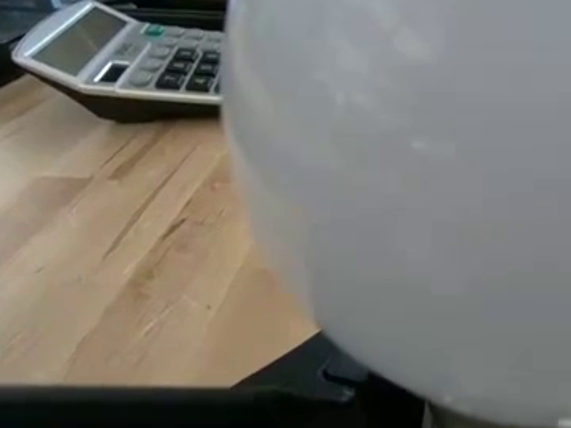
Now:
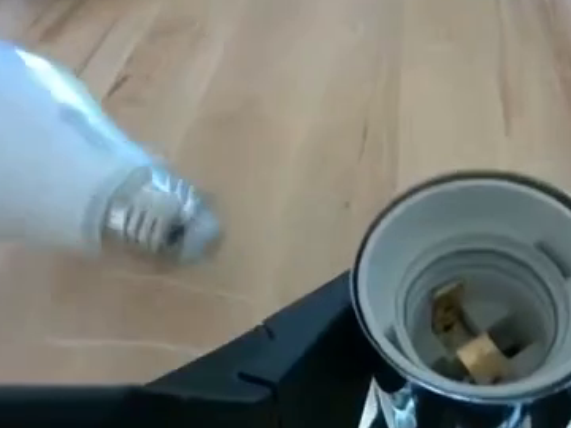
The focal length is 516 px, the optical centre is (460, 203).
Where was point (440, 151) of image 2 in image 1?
hidden
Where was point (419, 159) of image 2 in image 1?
hidden
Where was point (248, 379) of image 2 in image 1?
on the gripper
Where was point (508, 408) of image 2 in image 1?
moved
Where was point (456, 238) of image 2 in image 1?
moved
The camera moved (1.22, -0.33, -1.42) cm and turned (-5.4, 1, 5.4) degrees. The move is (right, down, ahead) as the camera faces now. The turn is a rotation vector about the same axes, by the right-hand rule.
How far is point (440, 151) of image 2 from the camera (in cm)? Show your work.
Same point in image 1: hidden, so can't triangulate
Depth by eye ≈ 22.0 cm
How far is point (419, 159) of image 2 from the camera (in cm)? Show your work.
Same point in image 1: hidden, so can't triangulate
Depth by eye ≈ 21.6 cm
